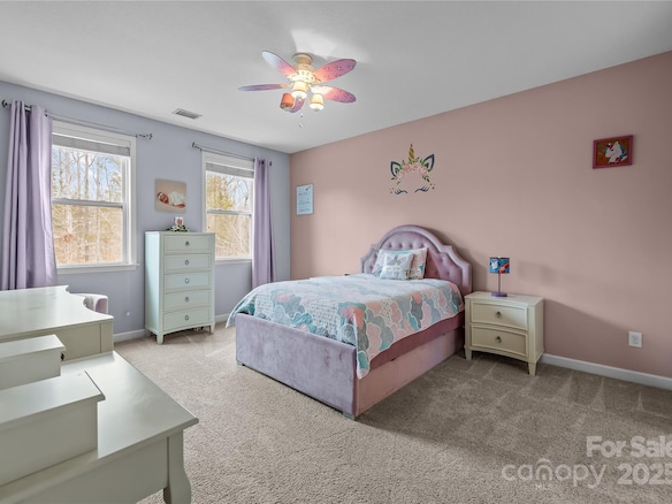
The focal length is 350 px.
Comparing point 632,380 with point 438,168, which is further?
point 438,168

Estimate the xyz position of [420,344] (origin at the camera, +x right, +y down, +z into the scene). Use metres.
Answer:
(0.67, 0.74, 2.80)

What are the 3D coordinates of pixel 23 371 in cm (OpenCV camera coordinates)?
(-88, 33, 100)

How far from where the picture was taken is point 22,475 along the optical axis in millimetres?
711

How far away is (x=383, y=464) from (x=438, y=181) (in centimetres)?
296

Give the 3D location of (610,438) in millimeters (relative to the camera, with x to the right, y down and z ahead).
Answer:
(1554, 1059, 1997)

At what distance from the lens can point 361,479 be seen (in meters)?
1.68

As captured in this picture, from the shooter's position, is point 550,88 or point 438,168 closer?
point 550,88

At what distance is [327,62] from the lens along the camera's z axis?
2754 millimetres

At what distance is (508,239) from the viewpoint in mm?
3414

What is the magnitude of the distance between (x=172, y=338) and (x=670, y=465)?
4.15m

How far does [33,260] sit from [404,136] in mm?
3974

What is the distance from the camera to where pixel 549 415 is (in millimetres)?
2246

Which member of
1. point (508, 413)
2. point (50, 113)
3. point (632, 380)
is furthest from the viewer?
point (50, 113)

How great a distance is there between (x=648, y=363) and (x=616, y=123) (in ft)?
6.23

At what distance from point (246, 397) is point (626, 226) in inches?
126

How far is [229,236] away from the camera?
4958 mm

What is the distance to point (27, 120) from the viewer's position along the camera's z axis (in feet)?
10.6

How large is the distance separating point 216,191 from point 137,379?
3.94 metres

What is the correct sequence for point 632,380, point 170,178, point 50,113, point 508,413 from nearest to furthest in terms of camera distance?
1. point 508,413
2. point 632,380
3. point 50,113
4. point 170,178

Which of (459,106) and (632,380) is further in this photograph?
(459,106)

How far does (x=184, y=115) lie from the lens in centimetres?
393

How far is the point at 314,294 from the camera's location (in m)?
2.73
